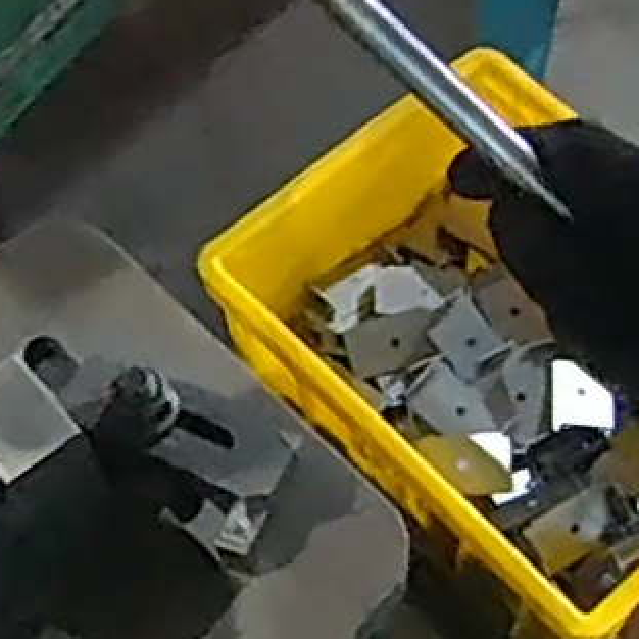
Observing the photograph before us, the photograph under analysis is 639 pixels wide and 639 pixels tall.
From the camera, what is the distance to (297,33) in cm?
93.9

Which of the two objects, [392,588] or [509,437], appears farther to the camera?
[509,437]

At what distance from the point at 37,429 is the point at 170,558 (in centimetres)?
10.0

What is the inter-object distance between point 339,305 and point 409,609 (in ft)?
0.80

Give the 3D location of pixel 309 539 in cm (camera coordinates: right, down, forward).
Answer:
(-0.4, 9.1, 52.5)

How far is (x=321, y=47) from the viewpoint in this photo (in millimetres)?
938

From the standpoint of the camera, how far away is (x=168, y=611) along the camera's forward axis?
0.51 m

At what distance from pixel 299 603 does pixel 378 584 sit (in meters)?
0.03

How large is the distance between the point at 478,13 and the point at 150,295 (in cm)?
87.0

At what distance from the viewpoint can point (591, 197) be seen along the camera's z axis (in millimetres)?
363

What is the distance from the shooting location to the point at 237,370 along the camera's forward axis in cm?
56.9

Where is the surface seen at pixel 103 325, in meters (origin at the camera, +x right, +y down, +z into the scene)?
(-0.097, 0.003, 0.584)

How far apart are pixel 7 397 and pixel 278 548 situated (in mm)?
131

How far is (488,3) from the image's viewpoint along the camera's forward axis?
4.430 feet

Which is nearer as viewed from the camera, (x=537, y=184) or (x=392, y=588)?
(x=537, y=184)

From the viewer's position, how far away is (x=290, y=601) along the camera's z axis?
1.690 ft

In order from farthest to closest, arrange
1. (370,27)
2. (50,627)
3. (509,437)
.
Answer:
(509,437) > (50,627) > (370,27)

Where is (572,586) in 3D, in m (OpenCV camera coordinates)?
(0.153, 0.162, 0.755)

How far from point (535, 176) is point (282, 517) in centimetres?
21.4

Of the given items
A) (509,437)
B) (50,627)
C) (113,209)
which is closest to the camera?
(50,627)

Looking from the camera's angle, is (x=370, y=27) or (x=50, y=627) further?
(x=50, y=627)

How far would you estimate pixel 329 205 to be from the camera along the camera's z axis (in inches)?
33.22

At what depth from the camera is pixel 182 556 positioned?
527 mm
